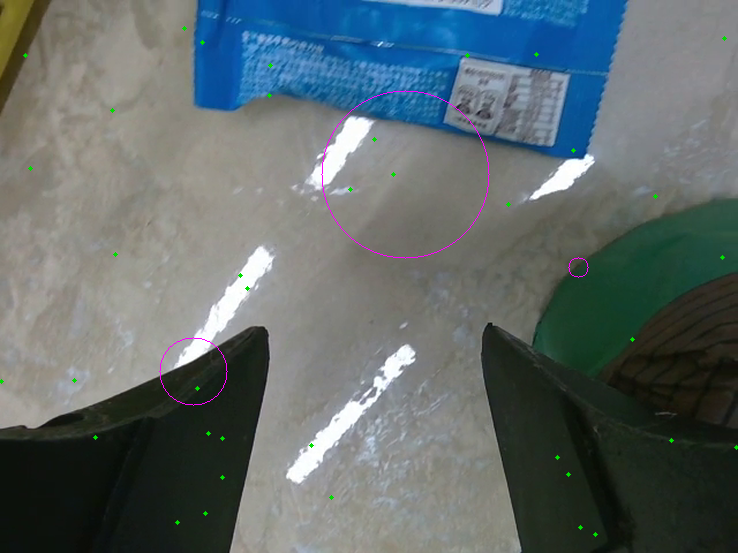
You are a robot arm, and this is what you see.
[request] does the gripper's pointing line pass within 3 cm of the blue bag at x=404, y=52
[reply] No
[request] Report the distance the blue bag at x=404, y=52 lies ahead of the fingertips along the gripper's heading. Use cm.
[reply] 6.6
